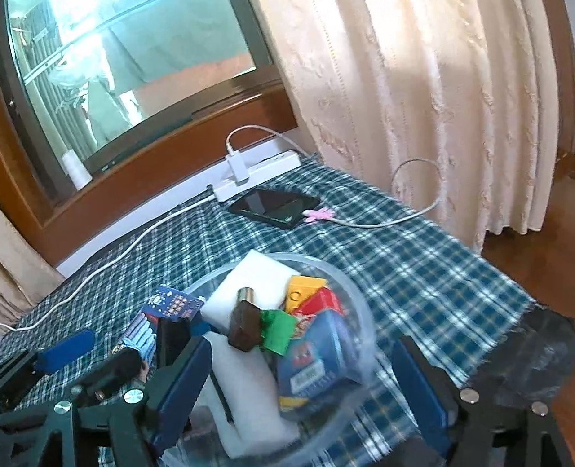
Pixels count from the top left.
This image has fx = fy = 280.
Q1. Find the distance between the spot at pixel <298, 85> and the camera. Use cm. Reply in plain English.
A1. It's 48.0 cm away.

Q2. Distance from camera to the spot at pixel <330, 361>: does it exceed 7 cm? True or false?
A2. True.

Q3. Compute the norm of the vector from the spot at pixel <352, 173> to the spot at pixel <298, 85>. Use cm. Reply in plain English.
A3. approx 25.4 cm

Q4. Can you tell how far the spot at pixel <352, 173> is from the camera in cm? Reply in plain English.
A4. That's 64.3 cm.

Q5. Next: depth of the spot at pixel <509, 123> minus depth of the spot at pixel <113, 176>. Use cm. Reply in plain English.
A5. Estimated 15.8 cm.

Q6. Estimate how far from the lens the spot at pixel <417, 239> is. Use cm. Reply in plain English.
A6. Maybe 28.2 cm.

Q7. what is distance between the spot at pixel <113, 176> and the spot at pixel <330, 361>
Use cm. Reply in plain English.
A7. That's roughly 63.2 cm.

